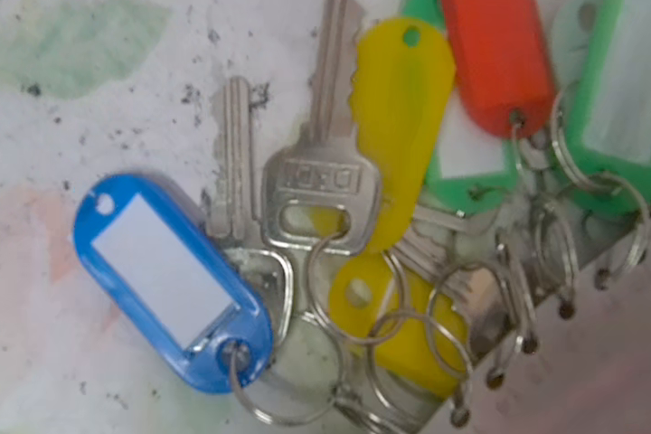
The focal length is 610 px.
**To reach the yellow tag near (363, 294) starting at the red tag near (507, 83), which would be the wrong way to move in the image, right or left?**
right

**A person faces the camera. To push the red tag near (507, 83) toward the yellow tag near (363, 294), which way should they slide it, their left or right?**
right

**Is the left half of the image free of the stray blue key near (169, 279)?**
no

